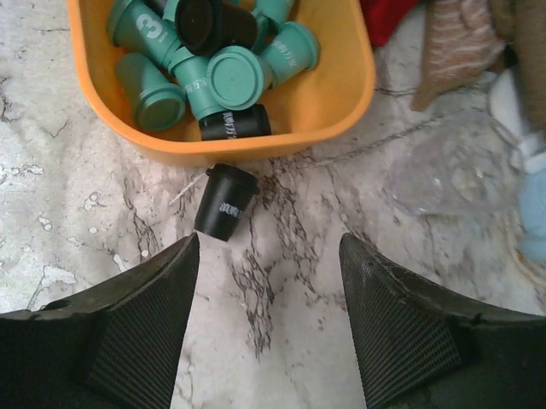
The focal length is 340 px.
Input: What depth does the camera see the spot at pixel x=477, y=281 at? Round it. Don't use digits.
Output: twenty-seven centimetres
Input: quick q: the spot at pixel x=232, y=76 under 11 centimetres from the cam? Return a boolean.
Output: false
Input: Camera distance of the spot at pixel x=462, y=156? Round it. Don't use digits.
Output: twenty centimetres
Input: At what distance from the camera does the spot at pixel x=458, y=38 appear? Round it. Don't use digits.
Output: twenty-eight centimetres
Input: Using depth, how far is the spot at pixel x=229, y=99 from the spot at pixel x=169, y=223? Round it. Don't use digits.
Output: nine centimetres
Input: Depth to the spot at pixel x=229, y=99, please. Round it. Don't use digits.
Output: twenty centimetres
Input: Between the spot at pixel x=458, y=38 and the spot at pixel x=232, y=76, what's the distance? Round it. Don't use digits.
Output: twenty-one centimetres
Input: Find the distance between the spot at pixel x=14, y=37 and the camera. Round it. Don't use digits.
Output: twenty-two centimetres
